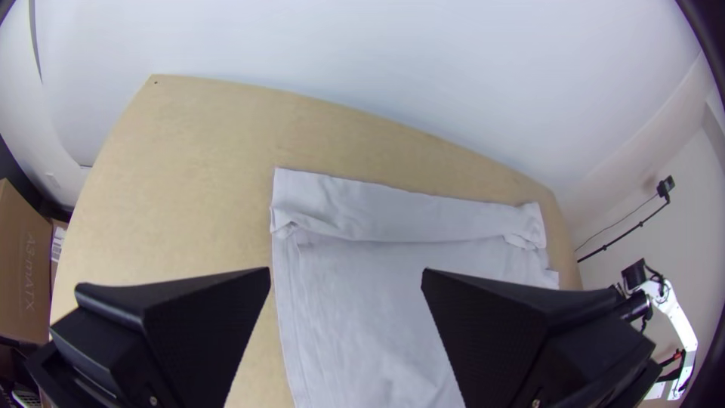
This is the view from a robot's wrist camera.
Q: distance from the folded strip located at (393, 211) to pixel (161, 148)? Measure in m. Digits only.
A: 0.356
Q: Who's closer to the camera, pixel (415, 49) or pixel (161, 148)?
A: pixel (161, 148)
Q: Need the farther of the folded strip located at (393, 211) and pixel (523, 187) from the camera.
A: pixel (523, 187)
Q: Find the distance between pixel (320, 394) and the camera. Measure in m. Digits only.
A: 0.227
